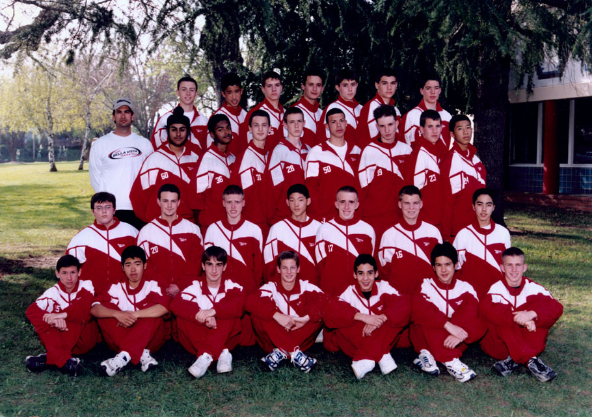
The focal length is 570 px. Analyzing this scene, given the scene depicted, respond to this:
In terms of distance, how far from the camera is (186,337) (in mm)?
4695

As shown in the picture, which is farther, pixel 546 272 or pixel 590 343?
pixel 546 272

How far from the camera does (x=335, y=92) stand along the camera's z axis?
791 centimetres

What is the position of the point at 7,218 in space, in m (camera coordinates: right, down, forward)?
(-7.63, 0.28, 15.05)

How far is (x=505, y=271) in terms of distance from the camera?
4.62 metres

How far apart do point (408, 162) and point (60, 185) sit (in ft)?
76.3

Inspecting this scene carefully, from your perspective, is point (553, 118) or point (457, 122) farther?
point (553, 118)

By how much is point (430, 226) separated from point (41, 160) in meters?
63.5

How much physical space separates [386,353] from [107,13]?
180 inches

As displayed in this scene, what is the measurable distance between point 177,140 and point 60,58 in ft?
9.69

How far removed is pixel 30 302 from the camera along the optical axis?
657 cm

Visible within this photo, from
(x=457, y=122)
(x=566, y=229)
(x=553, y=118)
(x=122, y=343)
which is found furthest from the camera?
(x=553, y=118)

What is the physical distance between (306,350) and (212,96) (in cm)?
1441

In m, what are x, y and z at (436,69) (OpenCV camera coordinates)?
(1.67, -1.65, 6.76)

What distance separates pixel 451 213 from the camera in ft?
18.1

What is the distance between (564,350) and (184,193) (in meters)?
3.79

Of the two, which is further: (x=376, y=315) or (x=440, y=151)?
(x=440, y=151)

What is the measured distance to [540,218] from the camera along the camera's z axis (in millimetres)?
12711

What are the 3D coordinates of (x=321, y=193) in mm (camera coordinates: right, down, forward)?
(251, -146, 5570)

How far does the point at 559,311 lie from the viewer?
437 centimetres

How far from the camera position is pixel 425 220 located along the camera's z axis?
537 cm

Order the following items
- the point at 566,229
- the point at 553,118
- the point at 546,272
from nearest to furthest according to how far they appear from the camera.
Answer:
the point at 546,272 → the point at 566,229 → the point at 553,118

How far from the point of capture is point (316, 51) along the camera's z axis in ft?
21.6
